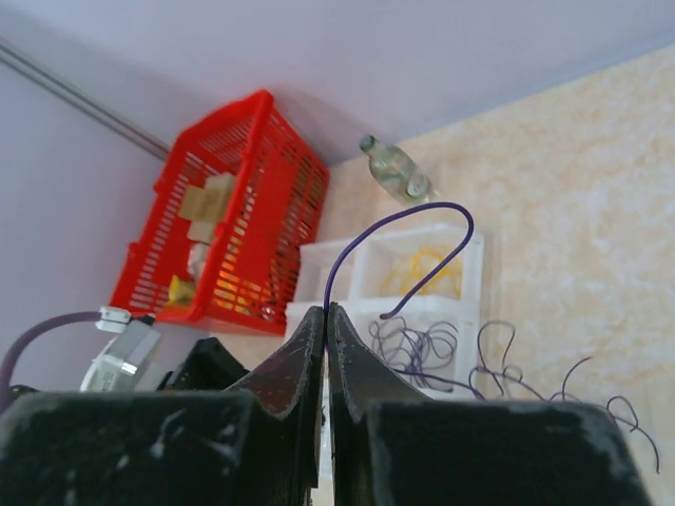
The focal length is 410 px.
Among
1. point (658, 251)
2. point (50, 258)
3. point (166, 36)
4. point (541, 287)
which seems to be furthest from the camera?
point (50, 258)

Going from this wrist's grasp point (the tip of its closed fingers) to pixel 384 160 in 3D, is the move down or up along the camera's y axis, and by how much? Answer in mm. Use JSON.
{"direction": "up", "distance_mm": 170}

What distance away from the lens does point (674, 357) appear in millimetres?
433

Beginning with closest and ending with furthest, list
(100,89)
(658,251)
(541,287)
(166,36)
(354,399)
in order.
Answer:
(354,399)
(658,251)
(541,287)
(166,36)
(100,89)

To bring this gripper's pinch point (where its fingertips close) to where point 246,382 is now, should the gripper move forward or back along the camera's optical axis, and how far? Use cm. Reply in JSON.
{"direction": "back", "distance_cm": 6.9}

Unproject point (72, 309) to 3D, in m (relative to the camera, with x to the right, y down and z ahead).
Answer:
(-0.525, 0.105, 0.810)

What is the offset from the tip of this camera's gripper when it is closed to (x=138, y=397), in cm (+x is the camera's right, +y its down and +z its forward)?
(-1.3, -0.8, -11.5)

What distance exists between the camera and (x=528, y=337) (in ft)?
1.742

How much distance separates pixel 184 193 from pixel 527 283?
733 millimetres

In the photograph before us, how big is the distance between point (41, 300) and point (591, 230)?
929mm

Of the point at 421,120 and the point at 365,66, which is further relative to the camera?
the point at 421,120

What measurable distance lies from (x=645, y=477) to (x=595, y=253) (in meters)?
0.252

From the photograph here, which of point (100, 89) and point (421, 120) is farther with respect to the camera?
point (100, 89)

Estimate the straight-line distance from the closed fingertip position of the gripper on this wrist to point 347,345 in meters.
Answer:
0.046

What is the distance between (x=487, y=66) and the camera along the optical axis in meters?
0.667

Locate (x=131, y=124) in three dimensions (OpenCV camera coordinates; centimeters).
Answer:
(-47.2, -30.1, 93.8)

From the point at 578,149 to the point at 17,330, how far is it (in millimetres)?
982

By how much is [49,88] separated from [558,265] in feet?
3.232

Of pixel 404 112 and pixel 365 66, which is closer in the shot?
pixel 365 66

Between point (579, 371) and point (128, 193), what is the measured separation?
3.038 feet

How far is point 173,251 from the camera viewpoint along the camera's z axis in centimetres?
90.4

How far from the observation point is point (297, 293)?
0.775m

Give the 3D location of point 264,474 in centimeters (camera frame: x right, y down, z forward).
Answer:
(-0.6, 1.9, 3.6)

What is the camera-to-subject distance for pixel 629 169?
0.538 meters

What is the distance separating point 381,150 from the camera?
25.06 inches

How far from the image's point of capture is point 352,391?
0.076 m

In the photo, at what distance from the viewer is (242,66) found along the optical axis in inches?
29.52
